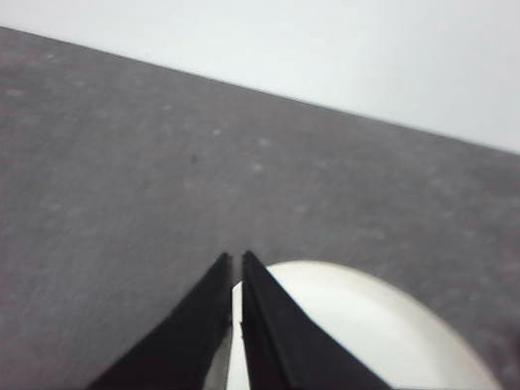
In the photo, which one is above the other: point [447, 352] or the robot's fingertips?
the robot's fingertips
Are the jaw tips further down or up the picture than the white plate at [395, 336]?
up
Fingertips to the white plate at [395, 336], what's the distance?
279 mm
